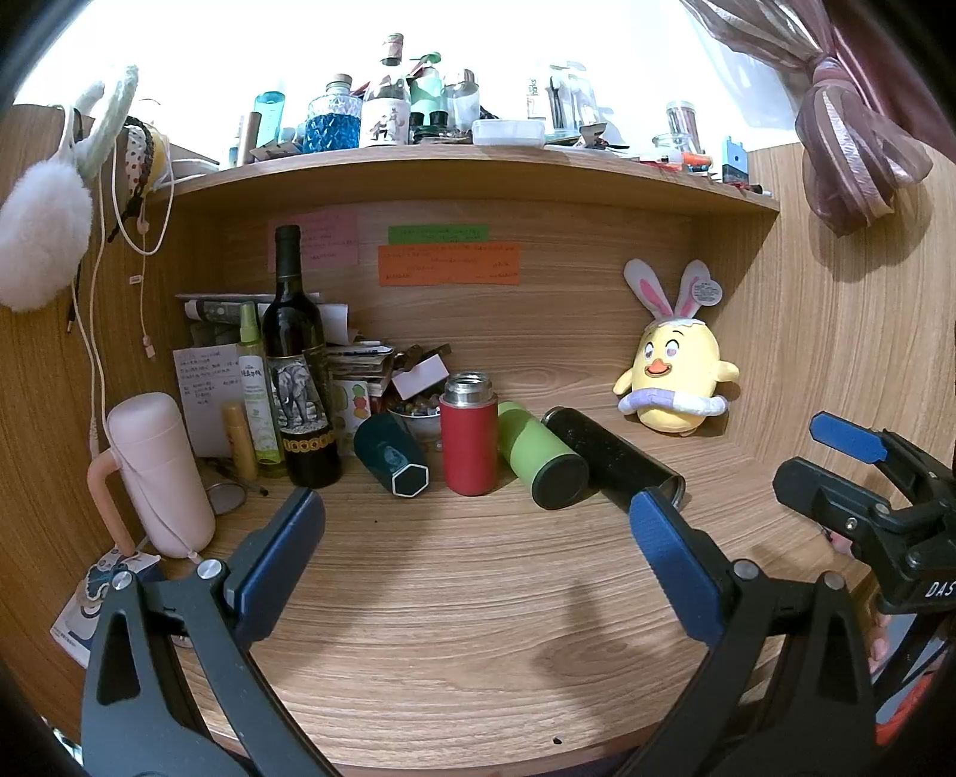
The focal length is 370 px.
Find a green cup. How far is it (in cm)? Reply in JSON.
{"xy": [545, 465], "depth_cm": 35.3}
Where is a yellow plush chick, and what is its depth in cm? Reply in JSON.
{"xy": [679, 368], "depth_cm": 47.6}
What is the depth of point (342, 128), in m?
0.289
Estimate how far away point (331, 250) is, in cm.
49.9
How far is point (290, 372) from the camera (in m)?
0.349
